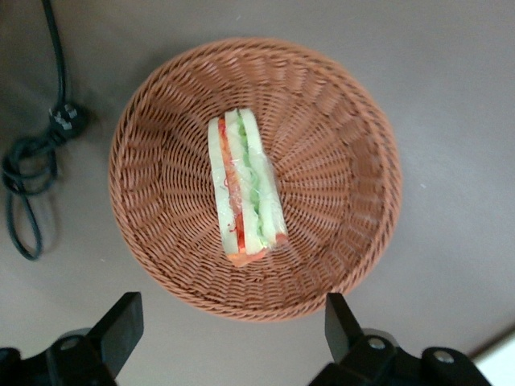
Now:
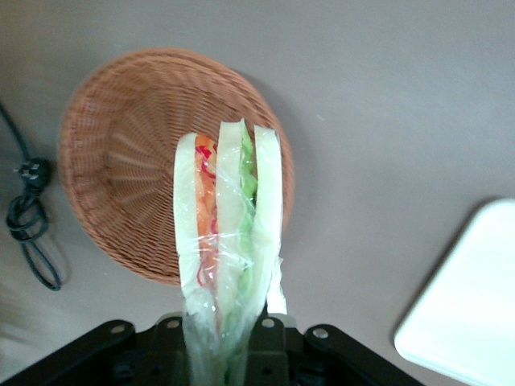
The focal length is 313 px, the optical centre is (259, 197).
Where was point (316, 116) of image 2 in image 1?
[419, 181]
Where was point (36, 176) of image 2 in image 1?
[69, 124]
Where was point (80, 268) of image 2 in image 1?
[71, 244]
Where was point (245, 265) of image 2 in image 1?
moved
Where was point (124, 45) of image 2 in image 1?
[246, 21]
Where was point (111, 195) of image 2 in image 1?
[155, 180]
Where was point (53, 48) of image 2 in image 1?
out of view
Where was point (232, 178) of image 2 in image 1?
moved
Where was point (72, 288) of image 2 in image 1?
[52, 263]
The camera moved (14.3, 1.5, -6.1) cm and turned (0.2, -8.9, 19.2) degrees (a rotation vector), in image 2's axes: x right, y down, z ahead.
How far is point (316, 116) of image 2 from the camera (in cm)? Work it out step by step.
Same point in image 1: (419, 181)
Lens distortion: small
Without the rotation = (419, 181) rotated by (-0.2, 8.9, -19.2) degrees = (469, 115)
Parallax in x = 469 − 316 = 153 px
Pixels from centre = 469 − 259 = 210 px
Depth = (focal length × move right − pixels from centre × move ahead) ÷ parallax = (313 × 14.3 − 210 × (-6.1)) ÷ 153 = (4475.9 − (-1281)) ÷ 153 = 5756.9 ÷ 153 = 37.6 cm
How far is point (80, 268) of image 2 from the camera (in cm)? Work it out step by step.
Same point in image 1: (71, 244)
Lens distortion: small
Without the rotation = (71, 244) rotated by (-0.2, 8.9, -19.2) degrees = (155, 289)
Parallax in x = 155 − 80 = 75 px
Pixels from centre = 155 − 259 = -104 px
Depth = (focal length × move right − pixels from centre × move ahead) ÷ parallax = (313 × 14.3 − (-104) × (-6.1)) ÷ 75 = (4475.9 − 634.4) ÷ 75 = 3841.5 ÷ 75 = 51.2 cm
